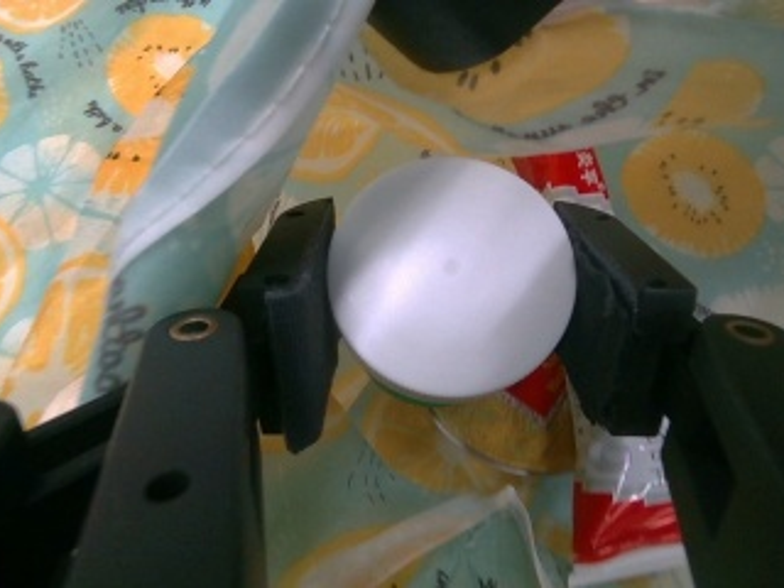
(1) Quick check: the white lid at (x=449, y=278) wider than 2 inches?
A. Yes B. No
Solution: B
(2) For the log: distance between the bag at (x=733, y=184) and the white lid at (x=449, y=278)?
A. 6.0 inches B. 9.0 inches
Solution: A
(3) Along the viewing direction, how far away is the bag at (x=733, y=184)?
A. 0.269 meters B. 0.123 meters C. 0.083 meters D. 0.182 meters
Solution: D
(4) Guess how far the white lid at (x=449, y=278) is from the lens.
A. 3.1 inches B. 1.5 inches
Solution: A
